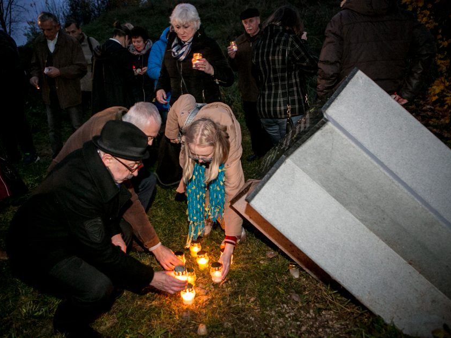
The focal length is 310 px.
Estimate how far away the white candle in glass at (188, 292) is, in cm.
276.6
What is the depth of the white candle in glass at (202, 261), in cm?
319.7
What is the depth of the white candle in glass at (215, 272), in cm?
296.5
